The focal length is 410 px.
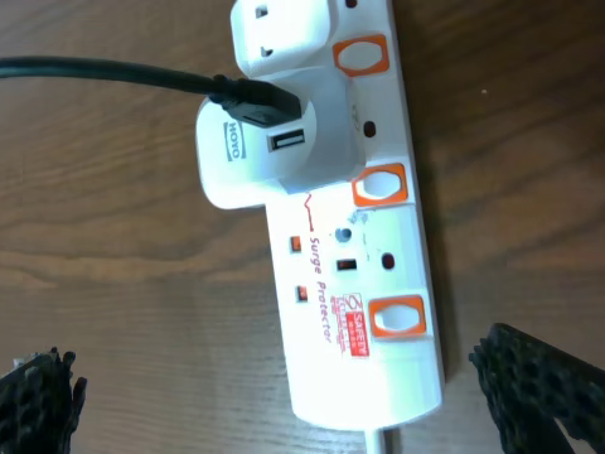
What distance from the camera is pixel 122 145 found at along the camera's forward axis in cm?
25.5

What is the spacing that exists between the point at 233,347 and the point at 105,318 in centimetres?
10.5

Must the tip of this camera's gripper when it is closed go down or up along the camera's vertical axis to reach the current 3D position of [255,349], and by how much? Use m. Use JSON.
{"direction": "down", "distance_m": 0.033}

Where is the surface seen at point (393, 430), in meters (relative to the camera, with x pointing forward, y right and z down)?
(0.195, 0.042, 0.095)

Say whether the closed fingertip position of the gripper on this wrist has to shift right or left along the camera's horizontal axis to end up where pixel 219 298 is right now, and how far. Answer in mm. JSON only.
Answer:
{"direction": "left", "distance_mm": 37}

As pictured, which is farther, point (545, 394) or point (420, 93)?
point (420, 93)

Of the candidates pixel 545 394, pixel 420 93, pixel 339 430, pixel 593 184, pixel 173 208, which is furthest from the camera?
pixel 173 208

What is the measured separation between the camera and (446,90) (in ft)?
0.589

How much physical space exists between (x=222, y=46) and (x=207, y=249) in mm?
114

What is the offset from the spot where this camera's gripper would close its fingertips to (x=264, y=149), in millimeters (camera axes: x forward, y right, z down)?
(54, -4, -63)

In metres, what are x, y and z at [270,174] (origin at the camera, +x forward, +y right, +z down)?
(0.149, -0.012, -0.019)

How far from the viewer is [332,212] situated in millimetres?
175

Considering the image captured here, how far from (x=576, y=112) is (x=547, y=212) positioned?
0.038m

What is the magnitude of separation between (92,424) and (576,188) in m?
0.318

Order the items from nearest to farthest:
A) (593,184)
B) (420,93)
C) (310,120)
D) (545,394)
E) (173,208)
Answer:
(545,394), (310,120), (593,184), (420,93), (173,208)

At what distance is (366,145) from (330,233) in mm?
39

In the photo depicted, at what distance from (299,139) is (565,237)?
10.9 cm

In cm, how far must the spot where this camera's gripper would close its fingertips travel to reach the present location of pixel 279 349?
12.6

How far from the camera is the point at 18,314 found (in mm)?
309

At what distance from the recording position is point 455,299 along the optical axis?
18.3 cm

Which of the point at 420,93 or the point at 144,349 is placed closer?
the point at 420,93

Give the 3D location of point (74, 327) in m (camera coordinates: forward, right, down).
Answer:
(0.281, -0.166, 0.073)

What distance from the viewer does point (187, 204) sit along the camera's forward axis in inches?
9.30

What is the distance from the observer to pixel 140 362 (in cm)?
25.6

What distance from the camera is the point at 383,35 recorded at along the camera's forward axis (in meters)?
0.169

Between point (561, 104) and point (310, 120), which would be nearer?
point (310, 120)

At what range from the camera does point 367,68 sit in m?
0.169
